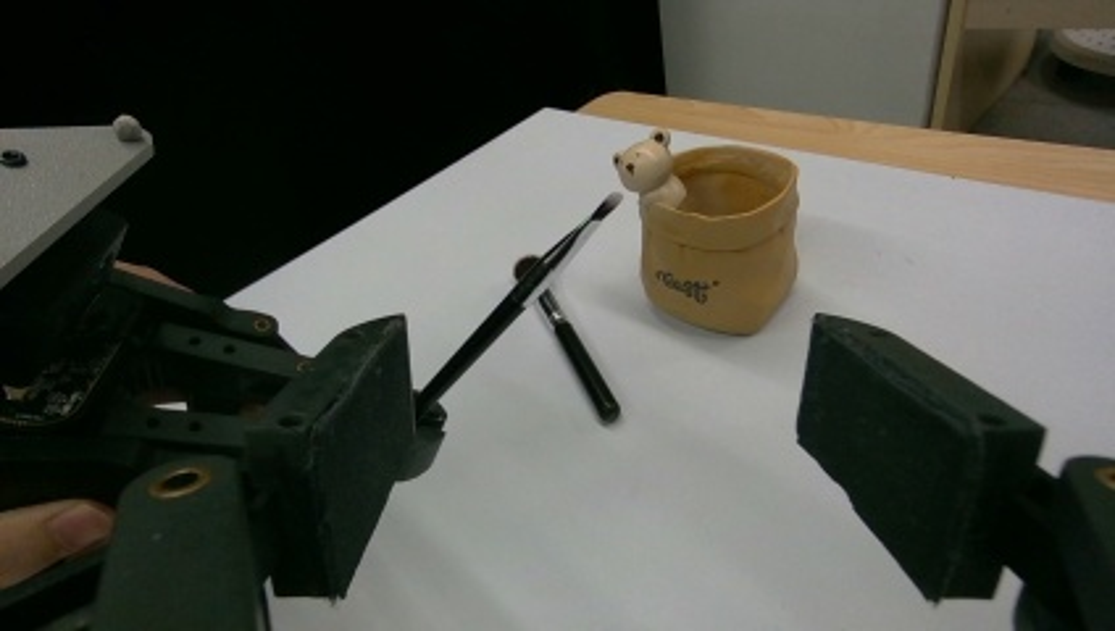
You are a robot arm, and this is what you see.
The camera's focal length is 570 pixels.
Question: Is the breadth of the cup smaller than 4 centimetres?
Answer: No.

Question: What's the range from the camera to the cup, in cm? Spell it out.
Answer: Twenty-seven centimetres.

